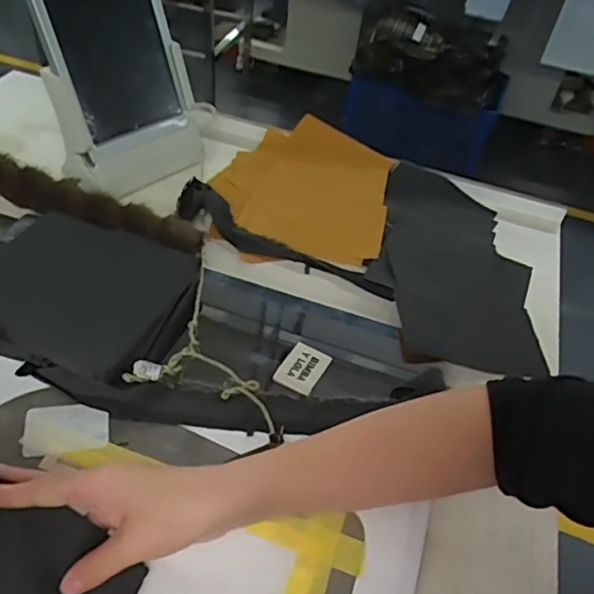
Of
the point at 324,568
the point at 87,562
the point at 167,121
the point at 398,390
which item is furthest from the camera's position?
the point at 167,121

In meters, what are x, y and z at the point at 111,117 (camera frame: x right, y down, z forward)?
(-0.201, -0.195, 0.629)

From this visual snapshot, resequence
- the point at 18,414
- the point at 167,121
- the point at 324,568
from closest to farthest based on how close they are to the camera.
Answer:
the point at 324,568 → the point at 18,414 → the point at 167,121

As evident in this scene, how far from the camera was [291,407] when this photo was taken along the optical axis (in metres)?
0.486

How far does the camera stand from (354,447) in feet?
1.278

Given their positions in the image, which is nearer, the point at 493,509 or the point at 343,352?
the point at 493,509

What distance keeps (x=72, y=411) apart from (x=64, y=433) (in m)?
0.018

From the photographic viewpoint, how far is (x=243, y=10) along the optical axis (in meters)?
2.147

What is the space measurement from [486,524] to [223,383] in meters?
0.236

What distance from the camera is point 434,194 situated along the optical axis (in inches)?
28.87

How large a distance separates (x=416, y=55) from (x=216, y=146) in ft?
4.843

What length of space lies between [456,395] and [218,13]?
7.157 ft

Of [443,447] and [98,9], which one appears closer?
[443,447]

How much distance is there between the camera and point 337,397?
1.632ft

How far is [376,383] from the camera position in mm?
504

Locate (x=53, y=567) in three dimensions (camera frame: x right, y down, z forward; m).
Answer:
(-0.148, 0.164, 0.353)

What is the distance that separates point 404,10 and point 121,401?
1.504 m

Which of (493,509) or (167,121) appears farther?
(167,121)

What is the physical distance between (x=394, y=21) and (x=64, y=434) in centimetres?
159.2

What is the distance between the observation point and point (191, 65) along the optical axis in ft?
7.219

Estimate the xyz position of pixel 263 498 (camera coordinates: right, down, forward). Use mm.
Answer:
(-21, 127, 368)

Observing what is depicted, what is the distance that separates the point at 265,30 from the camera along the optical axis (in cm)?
248.6

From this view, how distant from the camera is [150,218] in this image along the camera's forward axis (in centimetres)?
60.3
